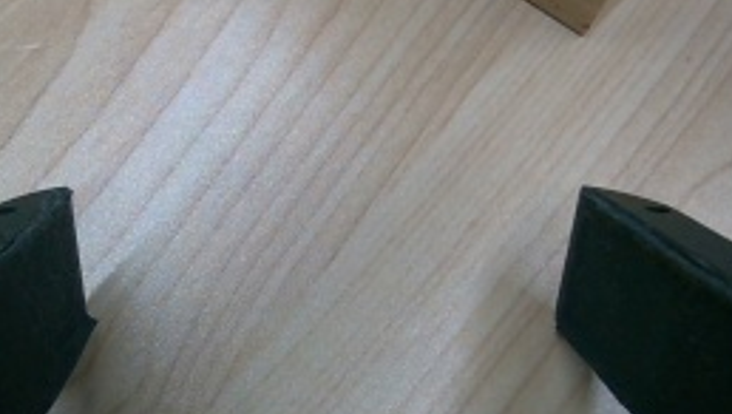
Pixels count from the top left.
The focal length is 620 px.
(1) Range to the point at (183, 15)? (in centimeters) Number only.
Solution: 12.5
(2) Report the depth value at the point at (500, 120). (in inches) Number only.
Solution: 4.8
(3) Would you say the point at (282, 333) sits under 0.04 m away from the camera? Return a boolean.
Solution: false
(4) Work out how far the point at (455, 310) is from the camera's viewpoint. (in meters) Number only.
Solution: 0.104
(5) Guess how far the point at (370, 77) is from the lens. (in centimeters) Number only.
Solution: 12.4
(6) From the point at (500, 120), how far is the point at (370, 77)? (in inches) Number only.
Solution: 1.0
